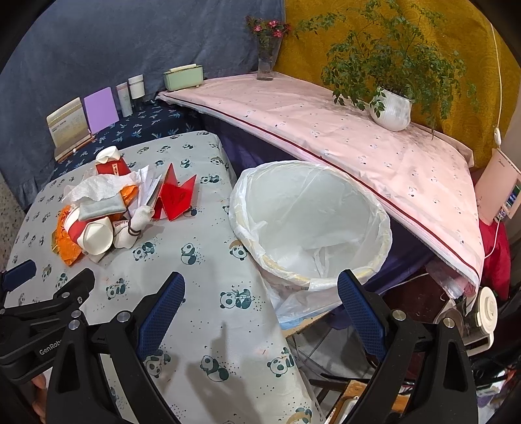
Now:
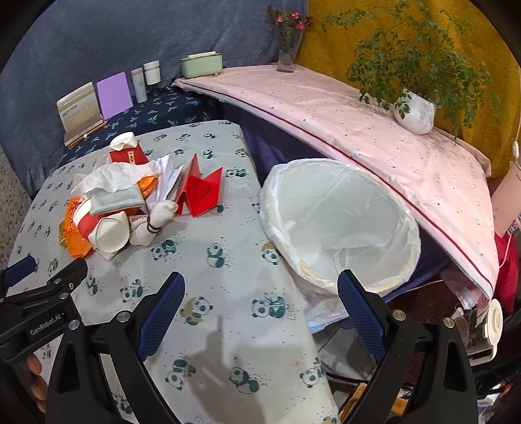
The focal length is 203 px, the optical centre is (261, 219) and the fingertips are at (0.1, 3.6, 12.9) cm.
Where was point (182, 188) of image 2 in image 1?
[158, 194]
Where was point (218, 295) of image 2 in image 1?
[190, 289]
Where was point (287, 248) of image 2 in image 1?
[252, 243]
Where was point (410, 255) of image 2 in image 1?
[381, 247]
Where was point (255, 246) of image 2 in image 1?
[224, 243]
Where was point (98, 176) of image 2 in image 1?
[85, 187]
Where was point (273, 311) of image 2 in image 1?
[239, 302]
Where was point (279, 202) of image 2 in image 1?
[247, 203]
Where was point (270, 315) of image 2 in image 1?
[236, 306]
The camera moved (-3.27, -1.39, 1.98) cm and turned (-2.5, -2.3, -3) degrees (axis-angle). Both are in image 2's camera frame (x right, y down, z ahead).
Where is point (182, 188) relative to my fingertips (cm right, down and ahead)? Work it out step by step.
Same point in image 1: (158, 194)
Lens distortion: too large to triangulate
Depth ≈ 25.1 cm
Right of the camera ≈ -10.5 cm
Down from the camera ≈ -4.1 cm
From the fingertips = (right, down, depth) − fingertips = (-10.5, -4.1, 25.1) − (0.1, 3.6, 12.9) = (-10.6, -7.7, 12.2) cm
Is that point where the fingertips would close? no
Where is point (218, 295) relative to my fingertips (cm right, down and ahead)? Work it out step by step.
Same point in image 1: (190, 289)
Lens distortion: too large to triangulate
Depth ≈ 20.7 cm
Right of the camera ≈ -4.7 cm
Down from the camera ≈ 8.4 cm
From the fingertips = (right, down, depth) − fingertips = (-4.7, 8.4, 20.7) − (0.1, 3.6, 12.9) = (-4.8, 4.8, 7.8) cm
Is that point where the fingertips would close? no
